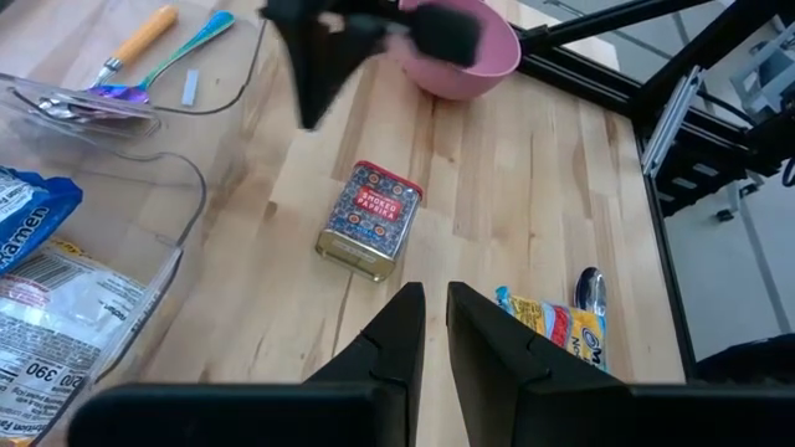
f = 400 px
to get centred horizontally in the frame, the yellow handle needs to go right.
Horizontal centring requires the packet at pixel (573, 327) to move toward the left.
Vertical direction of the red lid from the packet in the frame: up
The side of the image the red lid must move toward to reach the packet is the right.
